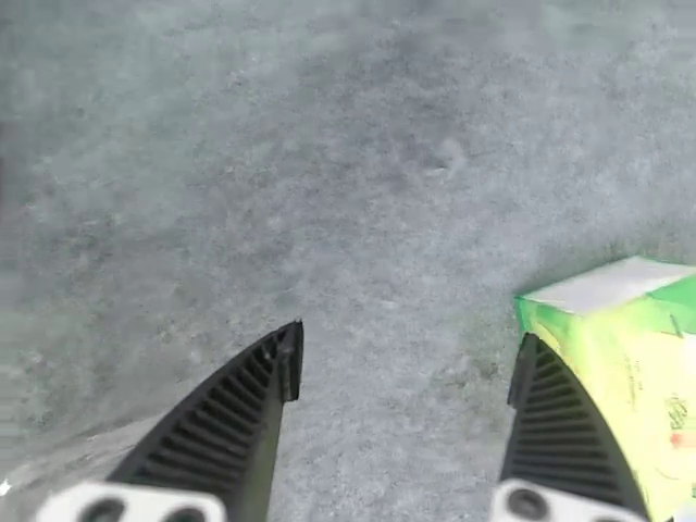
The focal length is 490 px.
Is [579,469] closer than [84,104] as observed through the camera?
Yes

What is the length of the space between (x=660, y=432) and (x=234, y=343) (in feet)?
0.753

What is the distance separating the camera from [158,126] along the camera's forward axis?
241mm

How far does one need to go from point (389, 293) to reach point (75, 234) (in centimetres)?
16.3

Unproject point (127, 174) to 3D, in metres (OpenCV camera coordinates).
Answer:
(-0.111, -0.042, 0.238)

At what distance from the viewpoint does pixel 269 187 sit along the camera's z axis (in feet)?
0.848

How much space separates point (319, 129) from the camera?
0.263m

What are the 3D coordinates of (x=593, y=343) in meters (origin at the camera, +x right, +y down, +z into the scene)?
(0.118, 0.041, 0.247)

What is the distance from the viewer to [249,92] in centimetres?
25.2

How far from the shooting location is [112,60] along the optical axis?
23.8cm

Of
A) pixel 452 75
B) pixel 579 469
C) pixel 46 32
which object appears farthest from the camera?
pixel 452 75

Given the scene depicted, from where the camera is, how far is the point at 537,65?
301 millimetres

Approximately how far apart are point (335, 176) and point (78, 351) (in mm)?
155

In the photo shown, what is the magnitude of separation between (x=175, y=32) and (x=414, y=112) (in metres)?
0.130

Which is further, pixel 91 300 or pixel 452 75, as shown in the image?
pixel 452 75

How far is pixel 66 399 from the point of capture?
237 millimetres

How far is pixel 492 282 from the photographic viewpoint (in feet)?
0.986

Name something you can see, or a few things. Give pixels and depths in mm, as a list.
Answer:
- green-and-yellow box (620, 315): 251 mm
